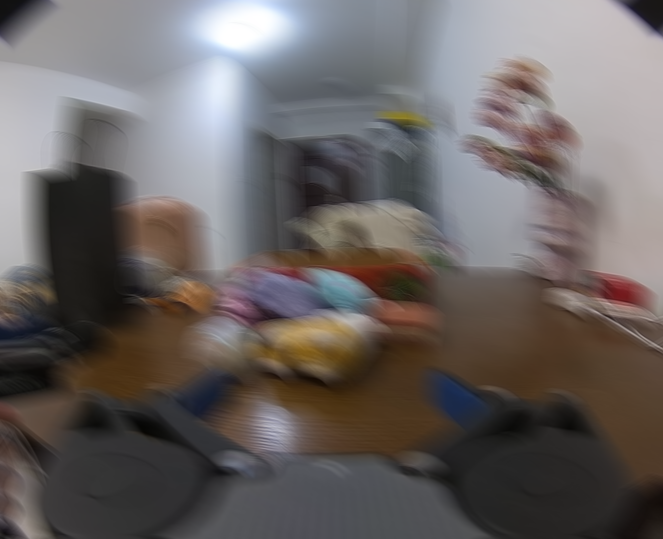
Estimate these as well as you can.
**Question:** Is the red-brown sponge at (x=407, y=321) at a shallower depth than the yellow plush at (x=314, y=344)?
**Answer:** No.

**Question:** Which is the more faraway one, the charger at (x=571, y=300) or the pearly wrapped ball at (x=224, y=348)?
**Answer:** Ranking the charger at (x=571, y=300) and the pearly wrapped ball at (x=224, y=348) by depth, the farther comes out as the charger.

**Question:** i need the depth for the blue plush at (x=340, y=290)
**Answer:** The camera sees the blue plush at (x=340, y=290) at a depth of 379 mm.

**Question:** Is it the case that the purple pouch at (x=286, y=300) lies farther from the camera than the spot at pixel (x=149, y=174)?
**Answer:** No.

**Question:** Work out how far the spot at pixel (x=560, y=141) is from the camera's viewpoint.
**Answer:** The spot at pixel (x=560, y=141) lies at roughly 484 mm from the camera.

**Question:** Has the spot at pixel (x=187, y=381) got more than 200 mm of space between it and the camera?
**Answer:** Yes.

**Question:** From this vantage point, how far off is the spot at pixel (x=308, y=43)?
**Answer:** The image puts the spot at pixel (x=308, y=43) at a depth of 2261 mm.

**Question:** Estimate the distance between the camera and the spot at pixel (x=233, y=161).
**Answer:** The image puts the spot at pixel (x=233, y=161) at a depth of 2774 mm.

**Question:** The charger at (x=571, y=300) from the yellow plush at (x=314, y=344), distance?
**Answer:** The charger at (x=571, y=300) and the yellow plush at (x=314, y=344) are 458 mm apart.

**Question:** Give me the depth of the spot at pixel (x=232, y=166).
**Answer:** In camera coordinates, the spot at pixel (x=232, y=166) has a depth of 2774 mm.

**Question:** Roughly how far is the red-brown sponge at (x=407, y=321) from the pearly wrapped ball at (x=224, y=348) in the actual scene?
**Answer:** The actual distance between the red-brown sponge at (x=407, y=321) and the pearly wrapped ball at (x=224, y=348) is close to 214 mm.

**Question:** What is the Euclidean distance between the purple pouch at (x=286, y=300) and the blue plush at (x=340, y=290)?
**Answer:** The direct distance between the purple pouch at (x=286, y=300) and the blue plush at (x=340, y=290) works out to 70 mm.

